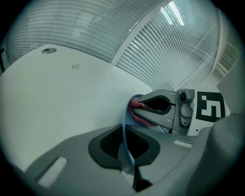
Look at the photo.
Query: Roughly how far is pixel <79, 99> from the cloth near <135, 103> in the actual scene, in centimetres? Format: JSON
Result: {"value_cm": 12.4}
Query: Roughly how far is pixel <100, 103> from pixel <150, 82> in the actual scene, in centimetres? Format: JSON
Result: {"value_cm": 54.4}
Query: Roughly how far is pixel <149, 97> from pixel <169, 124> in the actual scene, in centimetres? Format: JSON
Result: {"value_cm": 7.6}
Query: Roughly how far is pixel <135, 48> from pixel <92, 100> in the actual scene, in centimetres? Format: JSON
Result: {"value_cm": 36.4}
